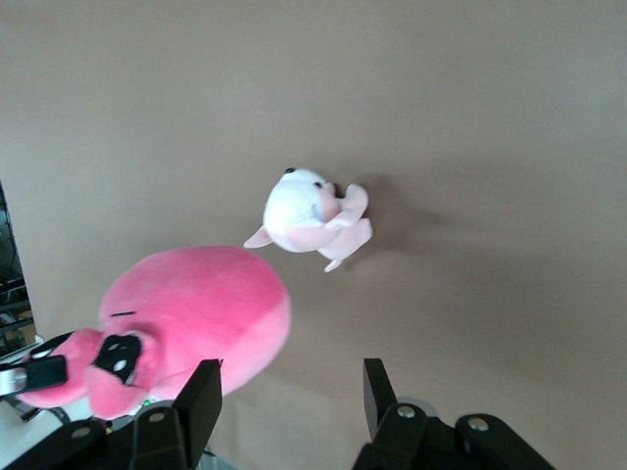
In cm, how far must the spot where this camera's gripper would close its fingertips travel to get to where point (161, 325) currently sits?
16.4

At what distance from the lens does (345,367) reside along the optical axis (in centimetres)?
71.2

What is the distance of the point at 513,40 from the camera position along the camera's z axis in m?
0.45

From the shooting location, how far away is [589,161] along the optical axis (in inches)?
17.49

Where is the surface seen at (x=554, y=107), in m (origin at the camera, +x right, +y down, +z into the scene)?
(0.286, -0.155, 0.448)

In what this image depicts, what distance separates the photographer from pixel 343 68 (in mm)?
571

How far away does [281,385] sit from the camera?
32.07 inches

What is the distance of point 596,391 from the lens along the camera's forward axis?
19.73 inches

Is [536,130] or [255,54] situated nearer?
[536,130]

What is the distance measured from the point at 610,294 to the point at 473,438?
491 mm

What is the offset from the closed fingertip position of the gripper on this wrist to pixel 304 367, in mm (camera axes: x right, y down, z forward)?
(-13, 206, 603)

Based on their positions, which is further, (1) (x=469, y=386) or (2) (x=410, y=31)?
(1) (x=469, y=386)

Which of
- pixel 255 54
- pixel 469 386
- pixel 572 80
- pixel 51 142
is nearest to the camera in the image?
pixel 572 80

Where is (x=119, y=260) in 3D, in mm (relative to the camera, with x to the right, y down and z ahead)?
(-535, 66, 1025)

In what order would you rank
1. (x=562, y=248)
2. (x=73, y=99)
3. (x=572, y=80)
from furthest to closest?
(x=73, y=99) > (x=562, y=248) > (x=572, y=80)

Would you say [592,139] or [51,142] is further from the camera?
[51,142]

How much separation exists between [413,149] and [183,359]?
418mm

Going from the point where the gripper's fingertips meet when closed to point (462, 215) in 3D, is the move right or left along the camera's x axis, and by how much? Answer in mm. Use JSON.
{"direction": "right", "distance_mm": 219}

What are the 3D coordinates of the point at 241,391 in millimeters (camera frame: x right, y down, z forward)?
(-175, 365, 890)

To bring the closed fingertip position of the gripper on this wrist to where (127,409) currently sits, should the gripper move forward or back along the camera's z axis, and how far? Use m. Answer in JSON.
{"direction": "forward", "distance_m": 0.089}

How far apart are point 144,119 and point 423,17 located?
62.0 centimetres

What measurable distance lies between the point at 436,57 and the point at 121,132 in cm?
72.5

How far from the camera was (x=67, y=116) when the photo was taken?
0.99 meters

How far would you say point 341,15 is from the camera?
552mm

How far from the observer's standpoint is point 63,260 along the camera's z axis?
1202 millimetres

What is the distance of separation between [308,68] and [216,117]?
221 millimetres

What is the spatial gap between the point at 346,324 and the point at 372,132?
338 mm
